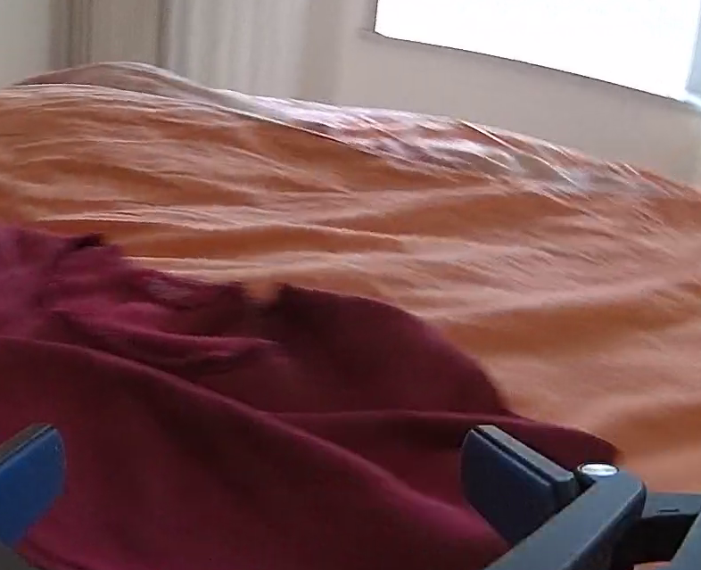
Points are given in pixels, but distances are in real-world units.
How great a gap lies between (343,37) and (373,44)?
120 millimetres

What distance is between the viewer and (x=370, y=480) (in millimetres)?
221

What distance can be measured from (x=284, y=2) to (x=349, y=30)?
0.921ft

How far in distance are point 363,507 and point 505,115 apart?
246.7cm

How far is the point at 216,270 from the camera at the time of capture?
0.38m

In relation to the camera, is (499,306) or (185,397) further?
(499,306)

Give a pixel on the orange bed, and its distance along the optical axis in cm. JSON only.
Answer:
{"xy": [612, 279], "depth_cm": 44.6}

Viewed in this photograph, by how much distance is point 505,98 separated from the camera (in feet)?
8.10

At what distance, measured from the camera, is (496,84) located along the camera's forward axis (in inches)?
96.78

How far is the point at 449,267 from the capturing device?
0.42 meters

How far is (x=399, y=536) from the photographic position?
0.21m

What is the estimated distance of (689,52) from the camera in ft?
9.13

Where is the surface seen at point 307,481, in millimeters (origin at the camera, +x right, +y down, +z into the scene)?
(-14, 67, 219)

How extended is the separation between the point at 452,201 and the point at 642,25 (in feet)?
9.40

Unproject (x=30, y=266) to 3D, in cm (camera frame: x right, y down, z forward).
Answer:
(-17.7, -1.0, 33.9)

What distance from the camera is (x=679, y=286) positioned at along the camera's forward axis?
1.448ft

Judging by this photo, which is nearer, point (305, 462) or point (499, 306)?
point (305, 462)

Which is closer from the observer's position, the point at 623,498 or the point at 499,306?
the point at 623,498
